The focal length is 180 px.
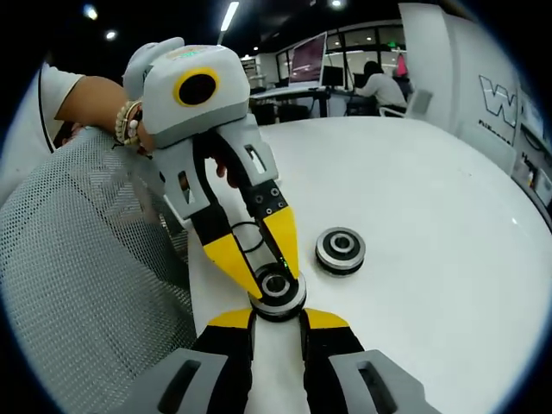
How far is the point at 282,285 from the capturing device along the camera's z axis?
0.12m

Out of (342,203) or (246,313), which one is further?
(342,203)

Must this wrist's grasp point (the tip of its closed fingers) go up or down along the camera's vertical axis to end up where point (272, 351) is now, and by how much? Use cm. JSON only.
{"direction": "down", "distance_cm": 3.0}

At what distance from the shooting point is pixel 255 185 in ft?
0.40

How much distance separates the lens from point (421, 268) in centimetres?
13.1

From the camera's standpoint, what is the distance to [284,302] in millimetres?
113

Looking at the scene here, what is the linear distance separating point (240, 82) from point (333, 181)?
189 millimetres

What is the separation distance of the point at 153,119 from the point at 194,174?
50 mm

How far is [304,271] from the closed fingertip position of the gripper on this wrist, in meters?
0.04

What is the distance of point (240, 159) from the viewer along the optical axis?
123mm

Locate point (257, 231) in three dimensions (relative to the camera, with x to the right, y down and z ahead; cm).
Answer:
(-2.2, 1.3, 19.0)

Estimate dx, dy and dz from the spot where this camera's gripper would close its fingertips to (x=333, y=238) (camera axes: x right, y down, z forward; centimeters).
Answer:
(4.1, -4.6, 1.9)

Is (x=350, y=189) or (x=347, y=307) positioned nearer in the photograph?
(x=347, y=307)

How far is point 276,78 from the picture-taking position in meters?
4.07

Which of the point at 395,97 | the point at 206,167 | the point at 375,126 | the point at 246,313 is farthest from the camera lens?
the point at 395,97

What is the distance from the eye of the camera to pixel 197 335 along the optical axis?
0.11 m

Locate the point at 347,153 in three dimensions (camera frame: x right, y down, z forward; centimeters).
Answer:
(13.3, -12.7, 31.9)

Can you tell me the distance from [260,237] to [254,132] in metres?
0.10

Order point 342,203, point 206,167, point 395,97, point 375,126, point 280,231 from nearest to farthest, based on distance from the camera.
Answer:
1. point 280,231
2. point 342,203
3. point 206,167
4. point 375,126
5. point 395,97

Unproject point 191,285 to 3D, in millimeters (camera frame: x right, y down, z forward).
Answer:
(-79, 61, 146)

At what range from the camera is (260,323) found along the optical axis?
11.9cm

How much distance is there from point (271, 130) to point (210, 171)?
24.7 centimetres

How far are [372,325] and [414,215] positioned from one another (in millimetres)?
151

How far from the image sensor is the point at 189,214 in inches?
4.20

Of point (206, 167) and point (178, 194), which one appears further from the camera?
point (206, 167)

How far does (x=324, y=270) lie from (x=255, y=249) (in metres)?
0.07

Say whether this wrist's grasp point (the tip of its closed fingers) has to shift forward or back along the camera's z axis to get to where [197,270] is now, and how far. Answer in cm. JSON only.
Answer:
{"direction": "forward", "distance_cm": 3.3}
